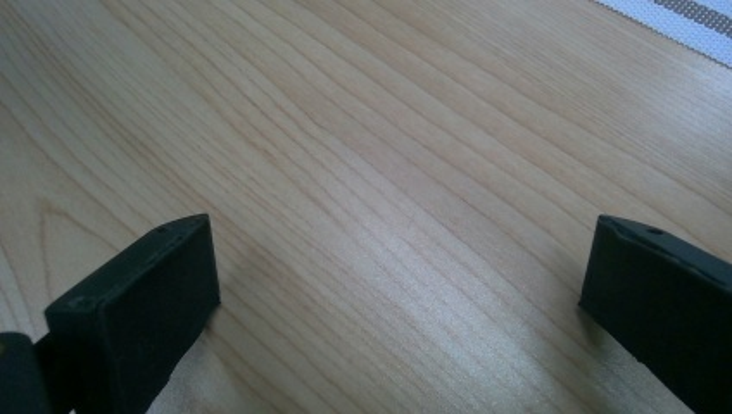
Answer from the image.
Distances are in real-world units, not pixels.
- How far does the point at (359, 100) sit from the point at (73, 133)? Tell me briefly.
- They're about 9.4 centimetres apart.
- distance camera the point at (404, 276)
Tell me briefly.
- 10.1 centimetres, roughly.
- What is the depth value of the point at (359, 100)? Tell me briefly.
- Its depth is about 12.6 centimetres.
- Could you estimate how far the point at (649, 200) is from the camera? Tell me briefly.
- Roughly 11.0 centimetres from the viewpoint.
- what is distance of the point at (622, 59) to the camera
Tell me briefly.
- Approximately 13.4 centimetres.
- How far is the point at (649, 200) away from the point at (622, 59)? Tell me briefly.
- Straight line: 5.8 centimetres.
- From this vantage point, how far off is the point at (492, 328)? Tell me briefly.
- Depth: 9.5 centimetres.
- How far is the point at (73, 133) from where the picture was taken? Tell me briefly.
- That's 12.1 centimetres.
